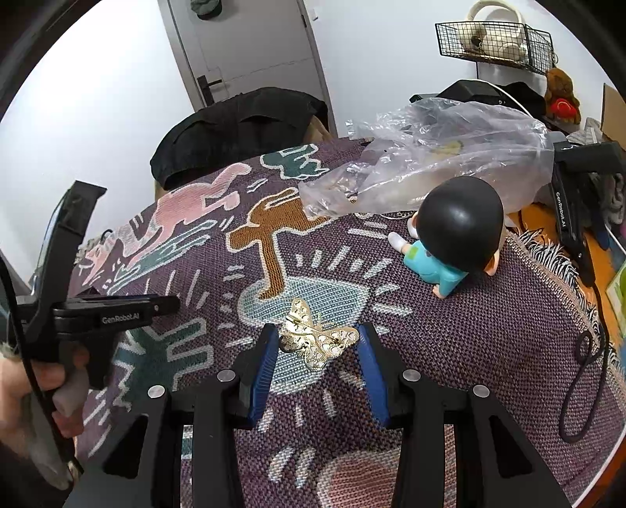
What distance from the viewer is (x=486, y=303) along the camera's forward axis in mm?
153

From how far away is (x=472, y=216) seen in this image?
11.6 centimetres

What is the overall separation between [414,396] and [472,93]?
1.081 feet

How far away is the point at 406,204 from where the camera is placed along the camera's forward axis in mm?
187

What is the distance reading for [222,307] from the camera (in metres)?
0.215

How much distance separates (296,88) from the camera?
1.293 metres

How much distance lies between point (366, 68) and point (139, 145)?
148.0cm

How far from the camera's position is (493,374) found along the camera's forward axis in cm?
11.6

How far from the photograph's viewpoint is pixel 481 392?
62 mm

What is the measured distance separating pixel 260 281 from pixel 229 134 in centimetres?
50.8

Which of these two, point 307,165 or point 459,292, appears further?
point 307,165

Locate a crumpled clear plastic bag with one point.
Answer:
[438,152]

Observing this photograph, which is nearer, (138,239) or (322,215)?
(322,215)

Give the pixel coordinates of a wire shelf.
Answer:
[493,43]

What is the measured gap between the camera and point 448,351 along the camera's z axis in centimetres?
13.8

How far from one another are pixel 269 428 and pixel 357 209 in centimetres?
18.7

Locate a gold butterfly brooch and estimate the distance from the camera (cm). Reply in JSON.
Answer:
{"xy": [316, 341], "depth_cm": 12.0}

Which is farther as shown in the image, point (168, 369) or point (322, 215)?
point (322, 215)

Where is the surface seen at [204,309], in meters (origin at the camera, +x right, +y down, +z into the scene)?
(-0.112, 0.040, 0.220)

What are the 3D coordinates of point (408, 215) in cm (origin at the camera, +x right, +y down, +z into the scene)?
(9.9, -5.7, 24.3)
